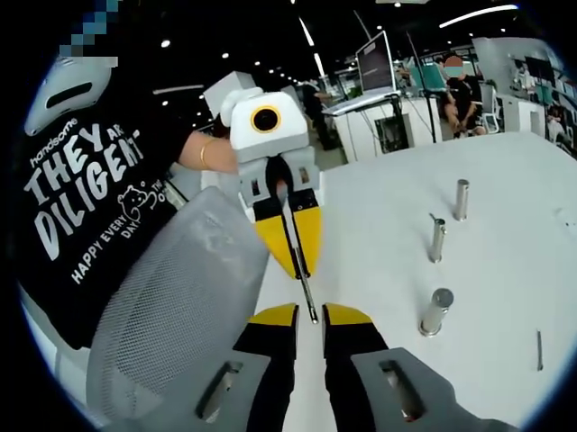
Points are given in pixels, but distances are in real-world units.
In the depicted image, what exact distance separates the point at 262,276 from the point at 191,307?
143mm

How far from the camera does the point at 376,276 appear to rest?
224 mm

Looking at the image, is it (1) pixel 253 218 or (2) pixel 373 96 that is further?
(2) pixel 373 96

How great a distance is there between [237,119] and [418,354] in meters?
0.284

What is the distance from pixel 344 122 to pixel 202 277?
1.947 metres

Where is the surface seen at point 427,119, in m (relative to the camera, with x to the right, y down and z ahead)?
(1.343, -1.061, 1.479)

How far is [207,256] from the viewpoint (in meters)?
0.288

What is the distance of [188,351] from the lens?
178mm

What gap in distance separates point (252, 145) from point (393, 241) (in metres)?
0.228

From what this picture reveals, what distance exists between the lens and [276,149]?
18.2 cm

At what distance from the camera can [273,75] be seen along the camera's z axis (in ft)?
12.871

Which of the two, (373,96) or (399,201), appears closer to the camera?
(399,201)

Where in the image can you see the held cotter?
(303, 280)

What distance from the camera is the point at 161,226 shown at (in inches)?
9.71

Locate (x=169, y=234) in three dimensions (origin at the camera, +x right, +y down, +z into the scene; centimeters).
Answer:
(-20.8, 2.4, 24.8)

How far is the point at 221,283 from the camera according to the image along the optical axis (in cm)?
28.5

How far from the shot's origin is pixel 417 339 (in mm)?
136

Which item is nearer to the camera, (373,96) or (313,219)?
(313,219)
